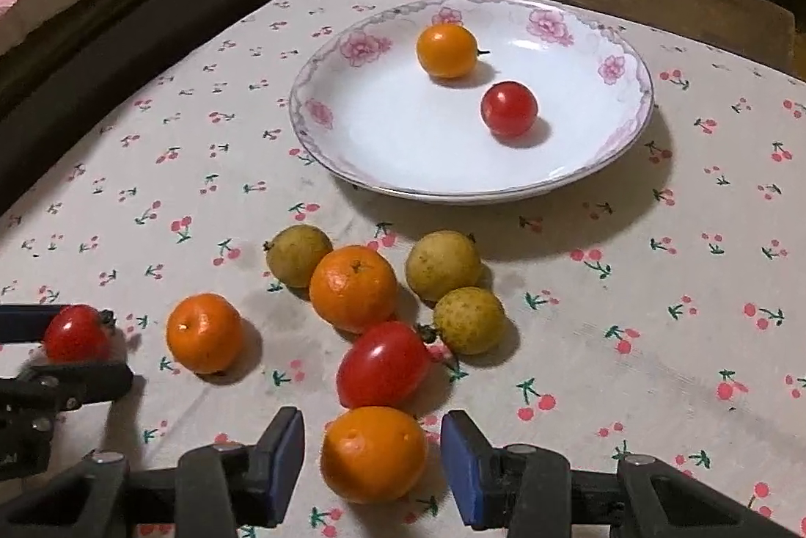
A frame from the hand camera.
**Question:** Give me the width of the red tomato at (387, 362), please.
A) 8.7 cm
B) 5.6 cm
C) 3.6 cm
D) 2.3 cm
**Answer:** C

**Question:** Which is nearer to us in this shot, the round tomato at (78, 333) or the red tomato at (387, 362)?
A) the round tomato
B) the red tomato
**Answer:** B

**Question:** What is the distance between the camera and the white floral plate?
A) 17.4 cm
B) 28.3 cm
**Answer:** B

